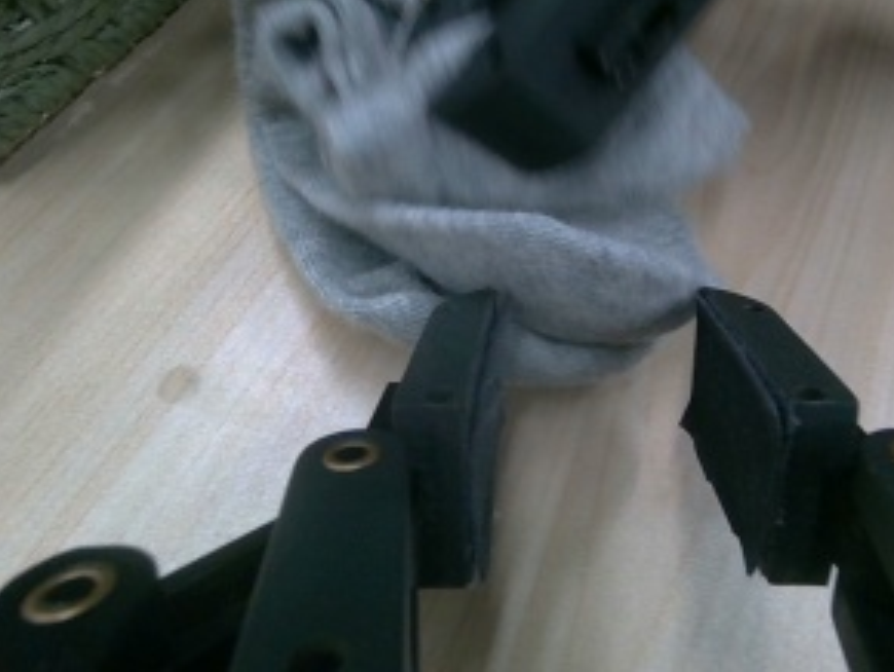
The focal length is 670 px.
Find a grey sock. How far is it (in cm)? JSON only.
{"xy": [528, 263], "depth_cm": 8.7}
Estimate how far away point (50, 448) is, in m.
0.099
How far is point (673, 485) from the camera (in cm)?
11.6
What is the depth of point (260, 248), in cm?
12.1
